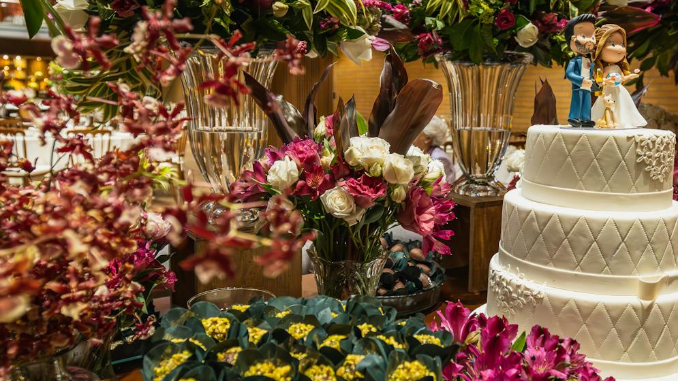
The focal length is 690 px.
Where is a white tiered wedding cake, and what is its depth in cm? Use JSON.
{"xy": [614, 282], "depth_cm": 90.1}
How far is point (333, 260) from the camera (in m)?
1.062
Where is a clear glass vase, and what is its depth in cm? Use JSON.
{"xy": [227, 123], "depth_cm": 110.6}
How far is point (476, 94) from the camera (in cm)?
140.9
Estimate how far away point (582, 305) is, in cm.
89.9
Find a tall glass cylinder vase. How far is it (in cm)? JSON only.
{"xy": [482, 118], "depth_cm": 142.2}
